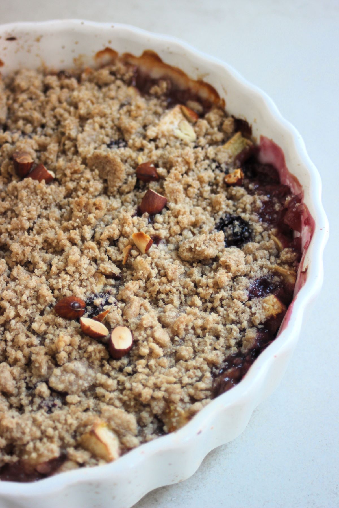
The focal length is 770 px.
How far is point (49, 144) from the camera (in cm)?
46.2
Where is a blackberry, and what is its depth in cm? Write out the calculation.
Location: (235, 230)
Endpoints: (221, 219), (249, 241)
Span in the image = sqrt((249 - 221)^2 + (241 - 219)^2) = 36 px
True span ≈ 2.0 cm
Depth = focal length * true span / span in the image = 770 * 2.0 / 36 = 42.8 cm
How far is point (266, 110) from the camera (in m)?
0.446
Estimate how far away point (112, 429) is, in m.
0.360
